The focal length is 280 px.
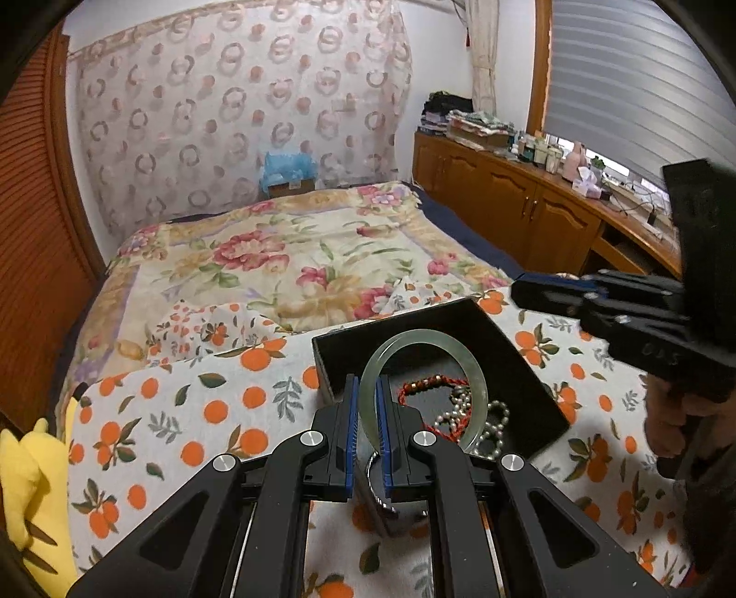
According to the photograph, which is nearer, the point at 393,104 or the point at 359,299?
the point at 359,299

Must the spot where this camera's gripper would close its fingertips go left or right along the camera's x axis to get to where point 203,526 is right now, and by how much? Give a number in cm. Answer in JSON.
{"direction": "left", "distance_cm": 3.7}

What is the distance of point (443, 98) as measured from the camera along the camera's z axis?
1.514m

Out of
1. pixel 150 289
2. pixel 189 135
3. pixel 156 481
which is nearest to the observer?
pixel 156 481

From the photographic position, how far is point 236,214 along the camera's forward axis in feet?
3.618

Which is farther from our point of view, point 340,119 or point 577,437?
point 340,119

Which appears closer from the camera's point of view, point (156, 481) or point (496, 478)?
point (496, 478)

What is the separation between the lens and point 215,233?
0.996 m

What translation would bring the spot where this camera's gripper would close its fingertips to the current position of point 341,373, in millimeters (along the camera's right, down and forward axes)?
(-19, 9, 73)

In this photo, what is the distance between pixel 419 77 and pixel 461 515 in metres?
2.327

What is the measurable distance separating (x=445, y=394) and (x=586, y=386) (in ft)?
0.529

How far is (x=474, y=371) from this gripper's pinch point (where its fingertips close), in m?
0.057

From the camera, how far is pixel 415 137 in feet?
6.136

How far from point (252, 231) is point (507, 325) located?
3.288 feet

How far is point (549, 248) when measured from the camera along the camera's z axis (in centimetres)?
116.6

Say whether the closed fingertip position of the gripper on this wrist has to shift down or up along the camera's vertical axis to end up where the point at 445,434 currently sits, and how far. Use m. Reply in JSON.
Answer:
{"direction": "down", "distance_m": 0.052}

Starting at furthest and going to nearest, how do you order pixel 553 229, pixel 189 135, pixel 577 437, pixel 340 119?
pixel 340 119, pixel 189 135, pixel 553 229, pixel 577 437

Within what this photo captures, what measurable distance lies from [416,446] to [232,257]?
0.946 meters

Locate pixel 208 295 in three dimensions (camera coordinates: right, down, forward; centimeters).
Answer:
(-45.5, -5.0, 71.6)

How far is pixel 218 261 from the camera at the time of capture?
2.797ft

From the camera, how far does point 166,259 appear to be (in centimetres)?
85.3

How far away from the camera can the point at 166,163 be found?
4.205ft

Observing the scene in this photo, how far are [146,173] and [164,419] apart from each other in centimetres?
192.9

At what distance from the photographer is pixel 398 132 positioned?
5.926ft

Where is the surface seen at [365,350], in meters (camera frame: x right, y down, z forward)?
(-0.001, 0.027, 0.201)

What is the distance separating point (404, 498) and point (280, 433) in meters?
0.143

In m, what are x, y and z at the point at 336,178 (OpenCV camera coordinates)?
(-0.223, -0.962, 1.858)
